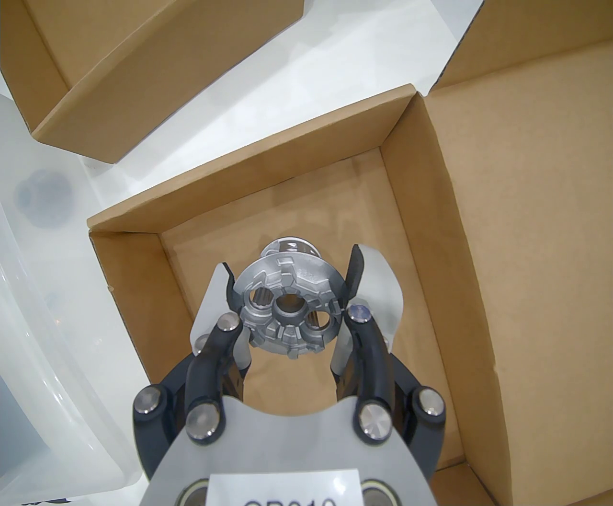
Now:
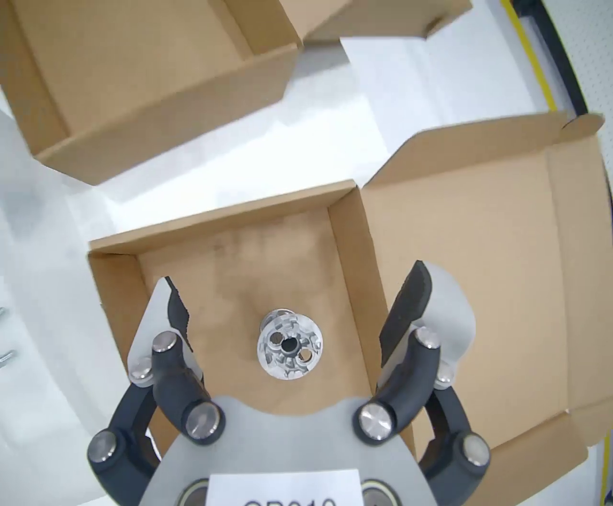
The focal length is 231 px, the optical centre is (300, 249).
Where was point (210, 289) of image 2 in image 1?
[238, 267]
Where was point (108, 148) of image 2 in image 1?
[102, 114]
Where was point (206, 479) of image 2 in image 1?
on the gripper
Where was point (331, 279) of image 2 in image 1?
[387, 250]
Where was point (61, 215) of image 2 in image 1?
[91, 199]
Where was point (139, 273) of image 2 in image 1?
[163, 253]
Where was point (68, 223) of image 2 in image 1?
[98, 206]
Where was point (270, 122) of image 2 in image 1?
[290, 51]
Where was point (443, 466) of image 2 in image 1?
on the gripper
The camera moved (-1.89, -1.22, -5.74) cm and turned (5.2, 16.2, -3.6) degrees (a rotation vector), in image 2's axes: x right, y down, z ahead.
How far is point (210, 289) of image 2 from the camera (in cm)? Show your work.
Same point in image 1: (238, 267)
Lens distortion: small
Corrected for the turn = (238, 267) rotated by (-5.2, -16.2, 3.6) degrees = (157, 285)
Parallax in x = 157 - 210 = -53 px
Pixels from centre = 157 - 300 = -143 px
Depth = (focal length · move right - pixels from centre · move ahead) / parallax = (231 · (-1.89) - (-143) · (-5.74)) / (-53) = (-436.59 - 820.82) / (-53) = -1257.41 / (-53) = 23.7 cm
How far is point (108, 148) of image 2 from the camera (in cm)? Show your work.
Same point in image 1: (102, 114)
Lens distortion: too large to triangulate
Estimated depth ≈ 17.0 cm
